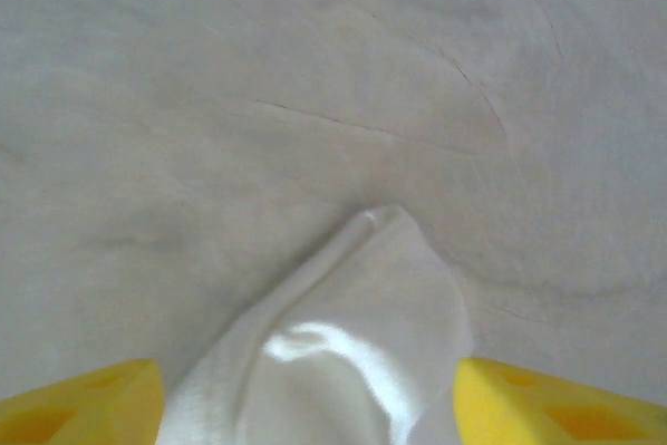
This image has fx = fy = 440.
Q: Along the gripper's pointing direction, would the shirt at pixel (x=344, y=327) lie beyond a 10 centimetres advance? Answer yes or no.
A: no
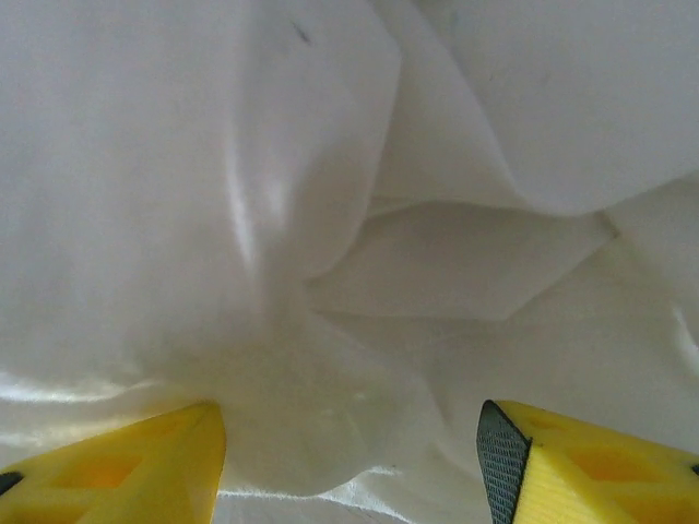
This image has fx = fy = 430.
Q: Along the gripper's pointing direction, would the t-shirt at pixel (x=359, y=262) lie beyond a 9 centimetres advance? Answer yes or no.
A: no
